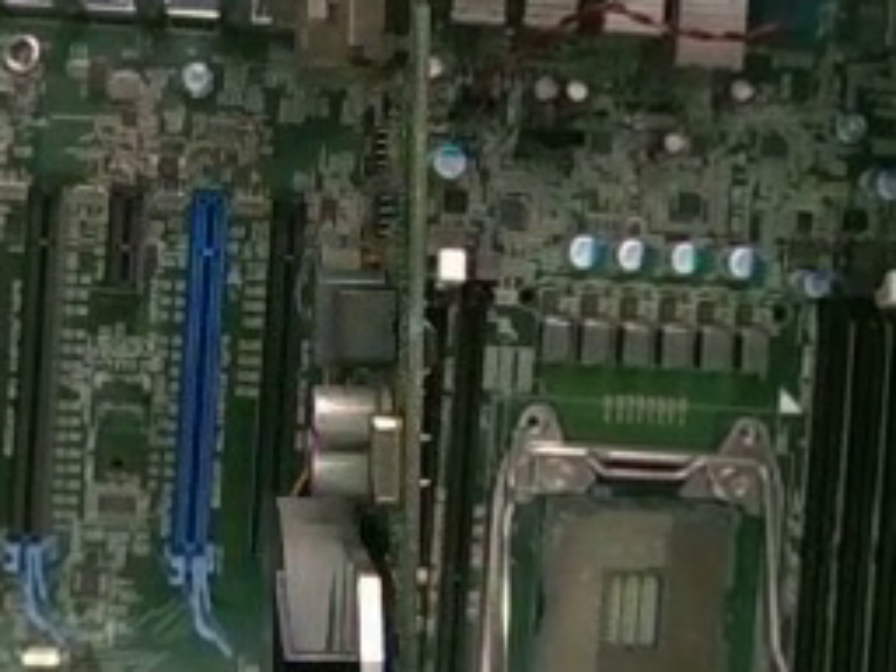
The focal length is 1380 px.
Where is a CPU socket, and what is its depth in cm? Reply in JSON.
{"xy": [631, 635], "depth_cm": 35.6}
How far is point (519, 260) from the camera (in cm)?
35.6
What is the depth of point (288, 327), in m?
0.353
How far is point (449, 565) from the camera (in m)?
0.354
